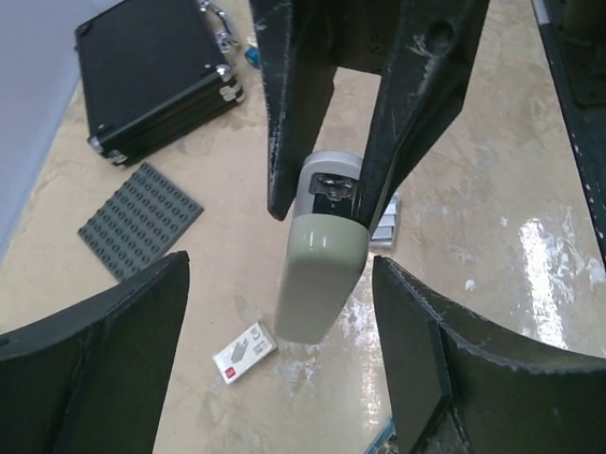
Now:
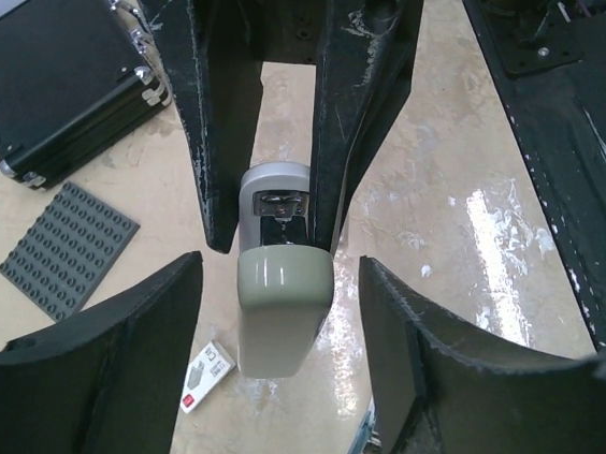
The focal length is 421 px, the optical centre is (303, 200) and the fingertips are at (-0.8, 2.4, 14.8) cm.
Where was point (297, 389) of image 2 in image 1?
[331, 378]
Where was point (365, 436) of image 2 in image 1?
[392, 429]
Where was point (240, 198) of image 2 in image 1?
[300, 175]
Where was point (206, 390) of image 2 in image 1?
[248, 365]
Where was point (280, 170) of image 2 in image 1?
[338, 157]
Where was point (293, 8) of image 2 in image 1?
[371, 25]
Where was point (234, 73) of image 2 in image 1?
[313, 73]
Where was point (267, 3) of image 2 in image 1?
[349, 19]
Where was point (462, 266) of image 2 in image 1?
[507, 285]
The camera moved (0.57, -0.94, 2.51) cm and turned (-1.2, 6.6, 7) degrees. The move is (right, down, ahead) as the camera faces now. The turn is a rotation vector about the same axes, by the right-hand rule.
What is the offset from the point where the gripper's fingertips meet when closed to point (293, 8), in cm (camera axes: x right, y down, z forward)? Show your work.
Same point in image 1: (371, 25)
Lens distortion: small
Corrected for the turn = (371, 25) rotated by (1.2, -6.6, -7) degrees = (300, 12)
Disparity in x = 300 - 293 = 7 px, too small to triangulate
Estimated depth: about 13.2 cm
Right of the camera = (x - centre x) * depth / focal length = (293 - 303) * 13.2 / 421 = -0.3 cm
Down from the camera = (y - centre y) * depth / focal length = (8 - 200) * 13.2 / 421 = -6.0 cm
Offset = (right, down, depth) - fingertips = (-0.3, -6.0, 13.2) - (-0.8, 2.4, 14.8) = (0.5, -8.4, -1.6) cm
Between the fingers? no
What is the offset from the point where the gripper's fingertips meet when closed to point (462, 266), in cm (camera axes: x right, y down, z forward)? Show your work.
Same point in image 1: (507, 285)
Lens distortion: small
Corrected for the turn = (507, 285) rotated by (1.2, -6.6, -7) degrees = (457, 251)
Disparity in y = 251 - 266 = -15 px
Pixels from centre = 251 - 200 = 51 px
Depth = (focal length * move down - pixels from centre * move ahead) / disparity = (421 * (-0.94) - 51 * 2.51) / (-15) = (-395.74 - 128.01) / (-15) = -523.75 / (-15) = 34.9 cm
Right of the camera = (x - centre x) * depth / focal length = (462 - 303) * 34.9 / 421 = 13.2 cm
Down from the camera = (y - centre y) * depth / focal length = (266 - 200) * 34.9 / 421 = 5.5 cm
Offset = (right, down, depth) - fingertips = (13.2, 5.5, 34.9) - (-0.8, 2.4, 14.8) = (14.0, 3.1, 20.1) cm
Between the fingers? no
